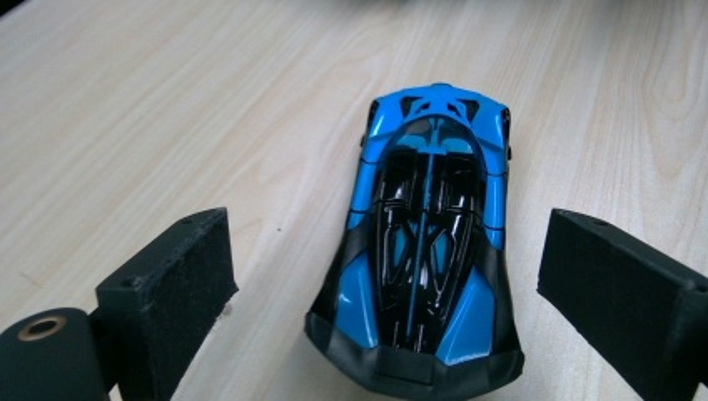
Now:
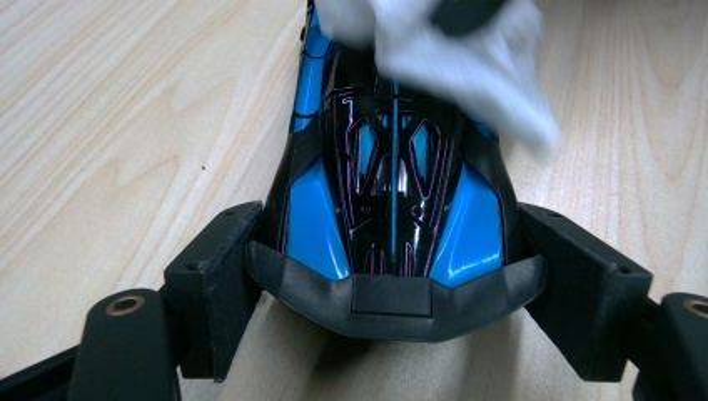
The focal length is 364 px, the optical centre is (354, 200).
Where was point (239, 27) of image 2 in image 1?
[309, 115]
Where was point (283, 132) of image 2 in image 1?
[340, 204]
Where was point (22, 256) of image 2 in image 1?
hidden
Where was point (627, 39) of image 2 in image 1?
[632, 130]
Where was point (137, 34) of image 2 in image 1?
[234, 119]
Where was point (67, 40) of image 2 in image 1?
[185, 124]
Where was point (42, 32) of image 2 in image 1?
[168, 117]
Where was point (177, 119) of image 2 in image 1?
[261, 189]
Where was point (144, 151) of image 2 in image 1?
[237, 213]
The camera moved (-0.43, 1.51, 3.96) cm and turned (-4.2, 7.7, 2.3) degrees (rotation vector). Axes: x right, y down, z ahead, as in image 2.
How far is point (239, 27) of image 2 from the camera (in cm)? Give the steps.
Same point in image 1: (309, 115)
Lens distortion: small
With the camera's turn undone = (309, 115) rotated by (4.2, -7.7, -2.3) degrees = (253, 87)
Disparity in y = 87 − 27 = 60 px
Pixels from centre = 87 − 200 = -113 px
Depth = (focal length × move down − pixels from centre × move ahead) / disparity = (364 × 1.51 − (-113) × 3.96) / 60 = (549.64 − (-447.48)) / 60 = 997.12 / 60 = 16.6 cm
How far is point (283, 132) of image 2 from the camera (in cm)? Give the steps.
Same point in image 1: (340, 204)
Lens distortion: small
With the camera's turn undone = (340, 204) rotated by (4.2, -7.7, -2.3) degrees = (290, 179)
Disparity in y = 179 − 132 = 47 px
Pixels from centre = 179 − 200 = -21 px
Depth = (focal length × move down − pixels from centre × move ahead) / disparity = (364 × 1.51 − (-21) × 3.96) / 47 = (549.64 − (-83.16)) / 47 = 632.8 / 47 = 13.5 cm
